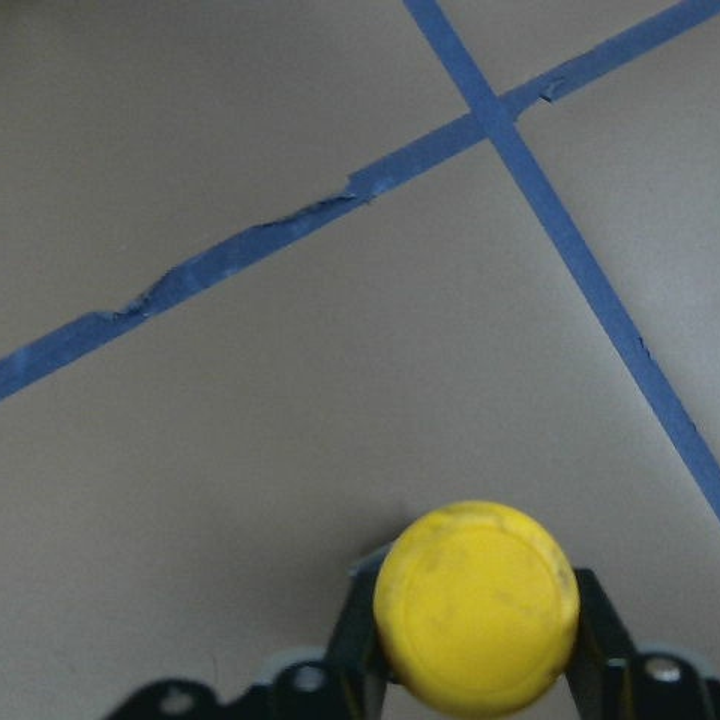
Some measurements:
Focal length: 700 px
(1) In this image, how far are the gripper's fingertips from the yellow button seen at (x=474, y=596) (cm)? Roughly is fine.
Solution: roughly 3 cm
